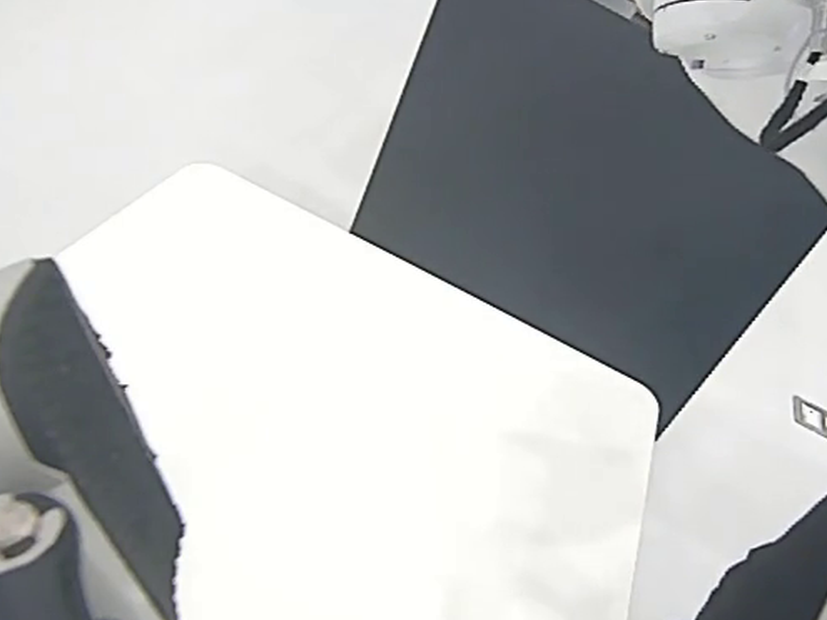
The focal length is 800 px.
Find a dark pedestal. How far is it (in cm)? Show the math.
Pixel: (557, 172)
Opposite edges: (418, 53), (779, 286)
Span in the image = √((779 − 418)² + (286 − 53)²) = 430 px
True span ≈ 70.9 cm
Distance = focal length × true span / span in the image = 800 × 70.9 / 430 = 131.9 cm
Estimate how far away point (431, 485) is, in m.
0.695
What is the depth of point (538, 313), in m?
1.488
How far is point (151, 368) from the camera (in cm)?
66.8
